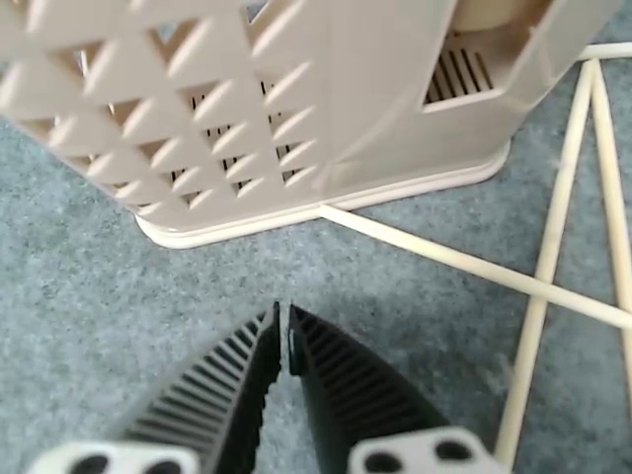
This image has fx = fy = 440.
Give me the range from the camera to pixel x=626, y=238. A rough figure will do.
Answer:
Roughly 160 mm
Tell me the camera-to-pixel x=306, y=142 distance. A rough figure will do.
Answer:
Roughly 130 mm
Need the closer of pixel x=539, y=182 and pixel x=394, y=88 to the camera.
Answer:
Pixel x=394, y=88
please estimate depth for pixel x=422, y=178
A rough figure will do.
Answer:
Roughly 172 mm
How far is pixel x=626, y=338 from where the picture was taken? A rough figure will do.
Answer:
Roughly 151 mm
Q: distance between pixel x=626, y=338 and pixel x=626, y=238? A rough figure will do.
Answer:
Roughly 36 mm
